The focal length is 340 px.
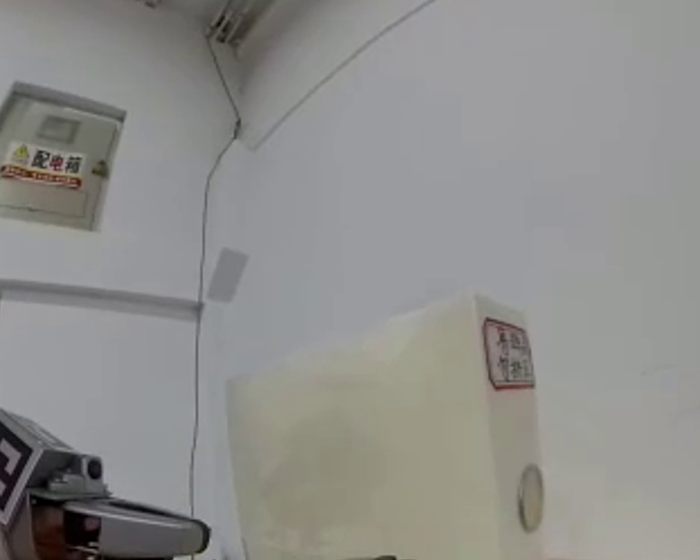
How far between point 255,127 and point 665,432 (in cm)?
153.4

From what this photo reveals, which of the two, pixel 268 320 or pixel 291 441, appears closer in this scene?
pixel 291 441

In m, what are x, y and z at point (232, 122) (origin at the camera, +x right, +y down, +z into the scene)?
(-0.499, -0.688, 1.473)

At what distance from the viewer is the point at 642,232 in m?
0.416

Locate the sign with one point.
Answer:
(43,158)

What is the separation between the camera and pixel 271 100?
1.322 m

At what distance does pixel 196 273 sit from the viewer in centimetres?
114.3

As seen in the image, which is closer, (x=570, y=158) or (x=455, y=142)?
(x=570, y=158)

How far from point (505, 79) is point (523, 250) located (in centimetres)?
37.6

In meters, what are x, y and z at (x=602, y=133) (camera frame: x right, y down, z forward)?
(0.403, -0.271, 0.490)

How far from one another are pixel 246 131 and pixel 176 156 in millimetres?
298

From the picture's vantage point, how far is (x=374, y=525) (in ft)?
0.405

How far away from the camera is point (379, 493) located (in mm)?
127

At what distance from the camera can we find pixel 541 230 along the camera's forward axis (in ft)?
1.739

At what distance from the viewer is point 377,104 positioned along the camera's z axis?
0.888 metres

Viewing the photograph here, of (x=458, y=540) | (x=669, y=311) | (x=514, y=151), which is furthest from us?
(x=514, y=151)

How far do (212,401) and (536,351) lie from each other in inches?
38.49

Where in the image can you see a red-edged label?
(509,351)

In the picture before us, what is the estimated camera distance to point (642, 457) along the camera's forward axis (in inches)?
12.95
